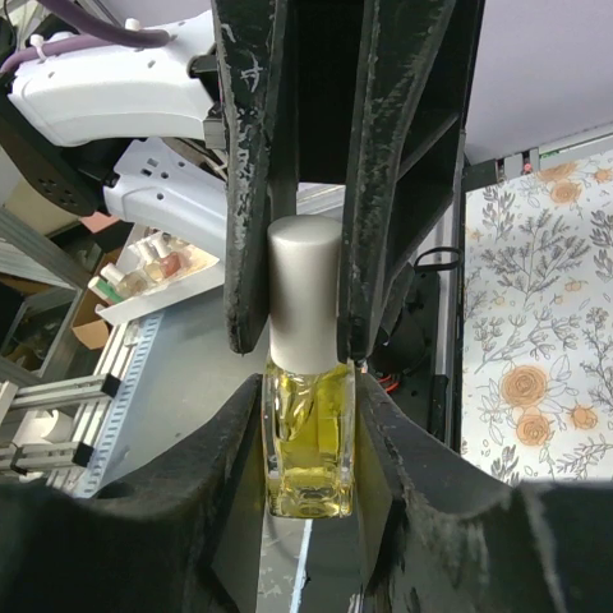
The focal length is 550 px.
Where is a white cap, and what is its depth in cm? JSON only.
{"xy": [303, 235], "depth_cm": 10.8}
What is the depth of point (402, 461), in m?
0.084
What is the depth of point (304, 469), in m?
0.120
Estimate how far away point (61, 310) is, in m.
2.510
